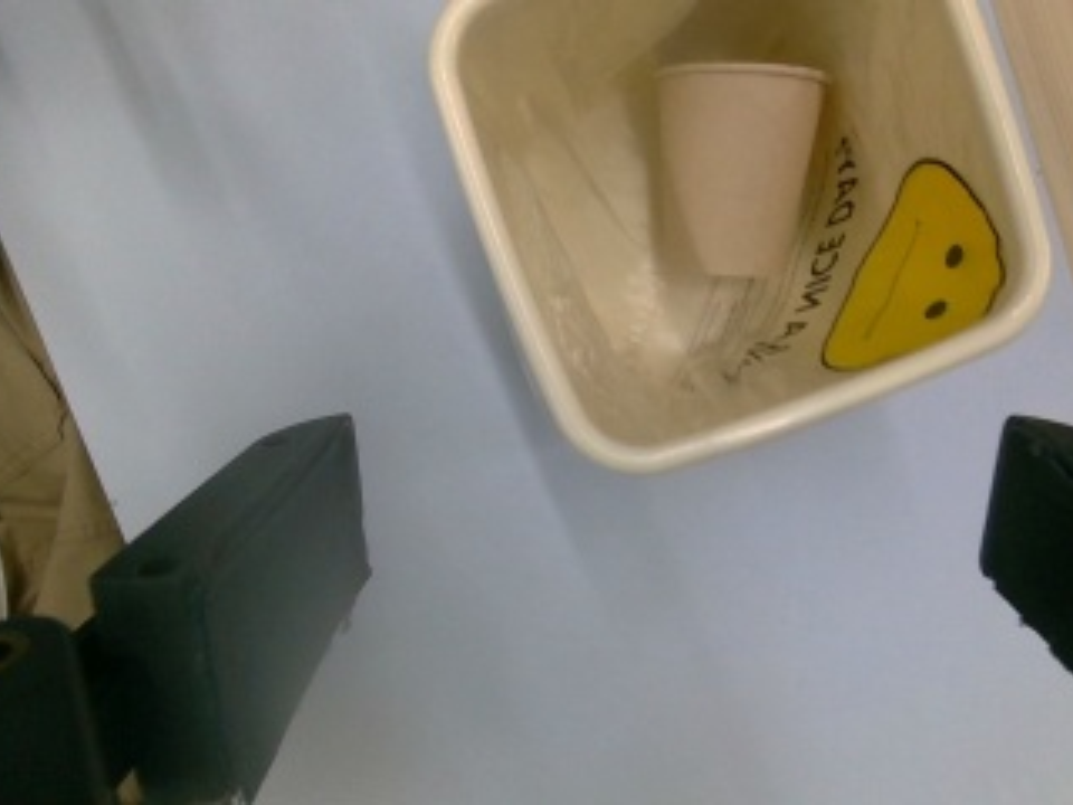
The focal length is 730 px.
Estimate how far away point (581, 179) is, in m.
0.34
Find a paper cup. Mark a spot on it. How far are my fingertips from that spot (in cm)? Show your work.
Where the fingertips would meet: at (663, 444), depth ≈ 11.2 cm
Paper cup: at (742, 109), depth ≈ 29.5 cm
Forward = object depth - fingertip depth = 29.5 - 11.2 = 18.3 cm
Right of the fingertips ≈ 4.7 cm
Down from the fingertips ≈ -12.5 cm
Total distance = √(forward² + right² + down²) = √(18.3² + 4.7² + (-12.5)²) = 22.7 cm
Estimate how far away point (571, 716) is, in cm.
37.6
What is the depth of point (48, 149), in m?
0.35
